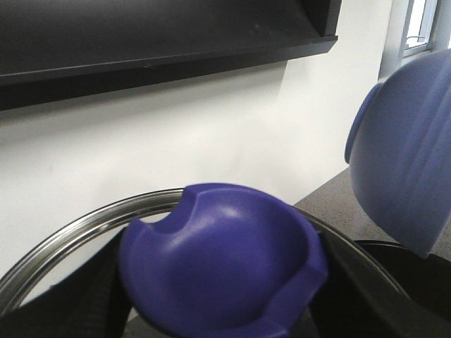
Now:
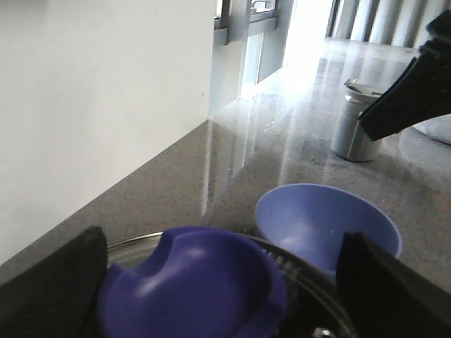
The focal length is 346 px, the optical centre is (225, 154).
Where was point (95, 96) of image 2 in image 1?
[295, 141]
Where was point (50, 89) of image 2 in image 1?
[275, 138]
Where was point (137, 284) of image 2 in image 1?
moved
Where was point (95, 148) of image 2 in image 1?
[290, 176]
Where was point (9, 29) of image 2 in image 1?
[263, 105]
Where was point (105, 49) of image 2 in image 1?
[305, 110]
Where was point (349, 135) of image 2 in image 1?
out of view
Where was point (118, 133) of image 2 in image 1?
[304, 166]
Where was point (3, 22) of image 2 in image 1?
[262, 101]
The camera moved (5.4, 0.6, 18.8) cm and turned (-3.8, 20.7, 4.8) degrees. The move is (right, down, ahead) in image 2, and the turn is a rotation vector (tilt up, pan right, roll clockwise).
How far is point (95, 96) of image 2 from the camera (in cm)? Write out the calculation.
In image 1: (295, 141)
Lens distortion: small
With the camera's turn undone = (295, 141) rotated by (3.8, -20.7, -4.8) degrees = (166, 117)
Shift in x = 166 - 95 = 71 px
Pixels from centre = 166 - 225 = -59 px
Depth = (focal length * move right - pixels from centre * move ahead) / shift = (346 * 5.4 - (-59) * 18.8) / 71 = (1868.4 - (-1109.2)) / 71 = 2977.6 / 71 = 41.9 cm
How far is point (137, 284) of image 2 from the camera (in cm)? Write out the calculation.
In image 1: it moved, so can't triangulate
Depth ≈ 11.7 cm
